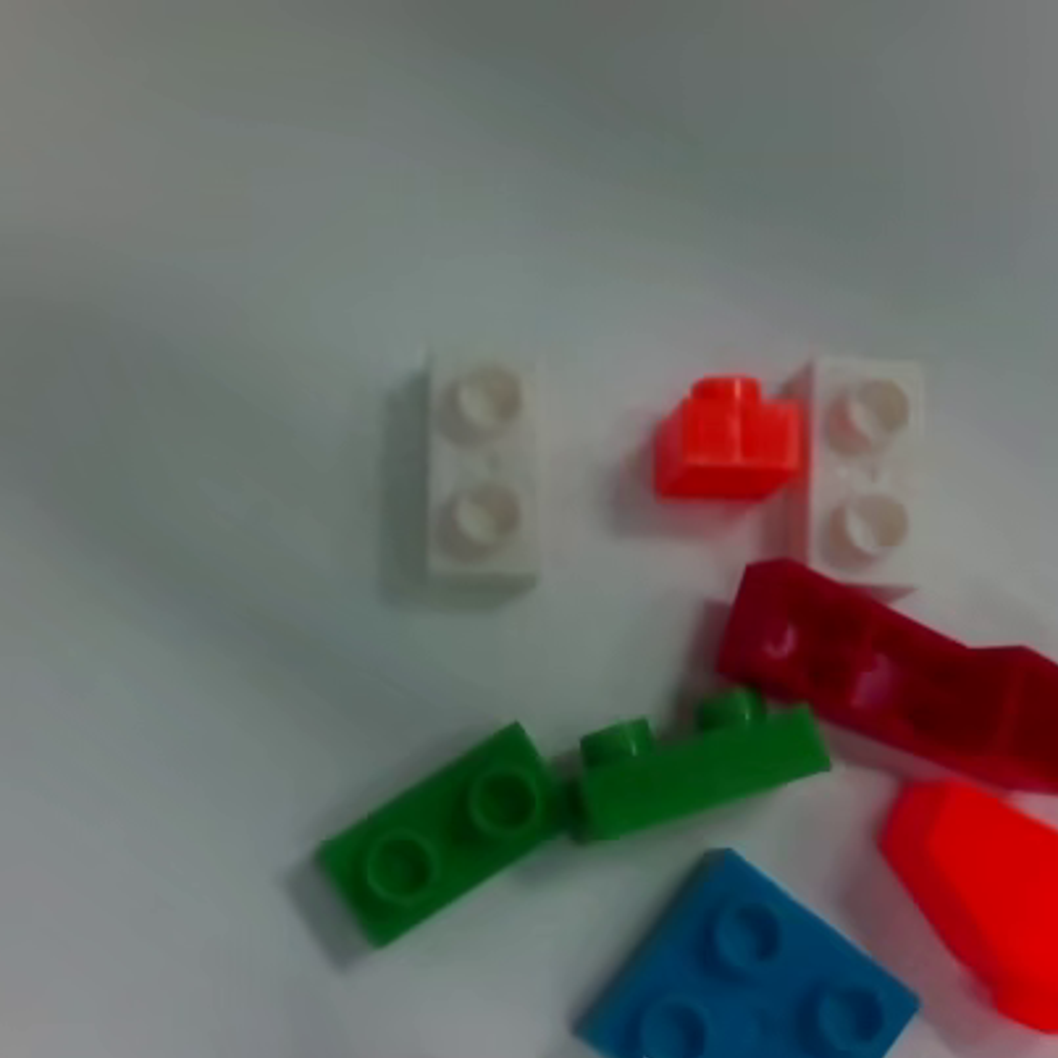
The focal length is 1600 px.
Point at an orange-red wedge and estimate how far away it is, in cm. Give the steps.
Position in the image: (1027, 901)
Edges: (972, 979), (1048, 826)
Span in pixels = sqrt((1048 - 972)**2 + (979 - 826)**2) = 171 px
Physical span ~ 2.3 cm
Distance from the camera = focal length * physical span / span in pixels = 1600 * 2.3 / 171 = 21.5 cm
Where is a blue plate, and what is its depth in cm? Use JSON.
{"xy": [746, 1022], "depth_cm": 20.1}
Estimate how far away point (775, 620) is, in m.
0.21
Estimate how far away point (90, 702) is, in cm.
21.2
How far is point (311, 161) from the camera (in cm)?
22.4
